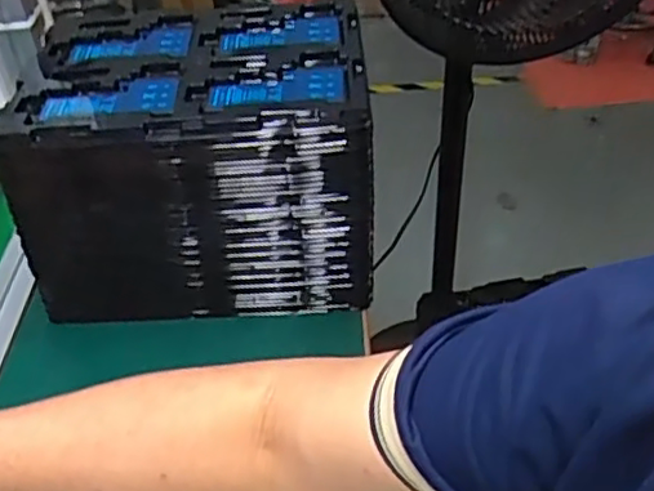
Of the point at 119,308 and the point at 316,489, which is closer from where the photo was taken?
the point at 316,489

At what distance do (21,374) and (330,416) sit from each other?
384 mm

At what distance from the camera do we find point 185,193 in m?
0.577

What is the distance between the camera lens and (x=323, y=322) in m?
0.656

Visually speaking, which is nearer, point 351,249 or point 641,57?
point 351,249

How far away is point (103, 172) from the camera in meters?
0.560

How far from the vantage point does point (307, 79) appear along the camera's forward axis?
1.951ft

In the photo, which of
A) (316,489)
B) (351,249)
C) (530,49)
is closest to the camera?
(316,489)

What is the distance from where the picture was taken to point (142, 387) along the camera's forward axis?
43.1cm

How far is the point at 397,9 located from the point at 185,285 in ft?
1.349

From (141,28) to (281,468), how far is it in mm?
439

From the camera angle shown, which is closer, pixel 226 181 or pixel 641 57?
pixel 226 181

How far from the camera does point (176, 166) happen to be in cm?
56.0

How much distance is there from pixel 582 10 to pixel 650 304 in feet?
2.091

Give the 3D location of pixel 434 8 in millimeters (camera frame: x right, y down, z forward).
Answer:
(115, -255, 845)

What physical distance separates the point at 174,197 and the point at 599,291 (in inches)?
14.74

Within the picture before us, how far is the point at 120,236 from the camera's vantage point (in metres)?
0.600

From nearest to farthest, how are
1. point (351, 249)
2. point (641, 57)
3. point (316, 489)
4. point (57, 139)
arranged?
point (316, 489), point (57, 139), point (351, 249), point (641, 57)

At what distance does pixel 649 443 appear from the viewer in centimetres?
24.2

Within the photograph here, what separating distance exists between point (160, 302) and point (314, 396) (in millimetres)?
279

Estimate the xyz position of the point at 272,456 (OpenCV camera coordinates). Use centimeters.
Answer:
(-2.9, 11.5, 41.7)

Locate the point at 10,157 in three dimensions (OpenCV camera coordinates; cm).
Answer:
(-22.8, -6.3, 55.8)

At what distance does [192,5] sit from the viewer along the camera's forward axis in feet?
9.185
